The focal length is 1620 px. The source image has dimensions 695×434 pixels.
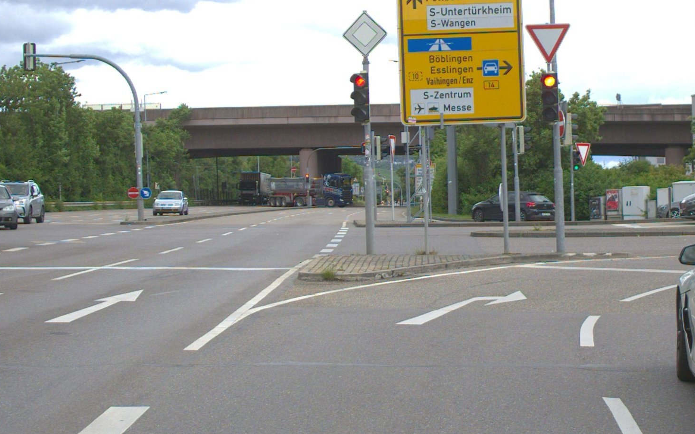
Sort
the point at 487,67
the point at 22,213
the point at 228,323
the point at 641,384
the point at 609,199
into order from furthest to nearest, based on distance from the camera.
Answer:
the point at 609,199, the point at 22,213, the point at 487,67, the point at 228,323, the point at 641,384

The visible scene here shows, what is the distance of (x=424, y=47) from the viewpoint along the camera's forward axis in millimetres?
29248

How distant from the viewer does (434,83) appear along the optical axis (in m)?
29.2

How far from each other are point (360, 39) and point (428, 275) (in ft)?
22.8

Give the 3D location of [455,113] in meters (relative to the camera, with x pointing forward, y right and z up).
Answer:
(29.25, 1.94, 1.86)

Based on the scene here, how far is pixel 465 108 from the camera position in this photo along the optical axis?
29267 millimetres

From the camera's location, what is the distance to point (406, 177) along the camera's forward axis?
204ft

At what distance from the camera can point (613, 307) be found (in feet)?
59.9

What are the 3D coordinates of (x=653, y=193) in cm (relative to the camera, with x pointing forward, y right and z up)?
(6973, 1320, 101)

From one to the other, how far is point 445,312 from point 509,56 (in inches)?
486

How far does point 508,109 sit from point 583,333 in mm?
14262

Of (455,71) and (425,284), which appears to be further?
(455,71)

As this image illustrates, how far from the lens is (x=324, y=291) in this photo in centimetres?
2095

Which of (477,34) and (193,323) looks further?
(477,34)

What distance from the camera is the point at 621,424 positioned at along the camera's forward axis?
385 inches

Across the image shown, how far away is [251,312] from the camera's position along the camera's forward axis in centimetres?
1735

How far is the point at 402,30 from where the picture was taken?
96.1ft

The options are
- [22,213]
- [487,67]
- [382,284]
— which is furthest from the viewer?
[22,213]

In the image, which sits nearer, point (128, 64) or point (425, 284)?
point (425, 284)

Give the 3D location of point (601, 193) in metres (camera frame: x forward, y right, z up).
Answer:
(71.83, 11.29, 1.05)

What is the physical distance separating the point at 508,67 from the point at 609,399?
1885 centimetres

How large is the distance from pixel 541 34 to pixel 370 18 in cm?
315

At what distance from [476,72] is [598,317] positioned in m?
12.9
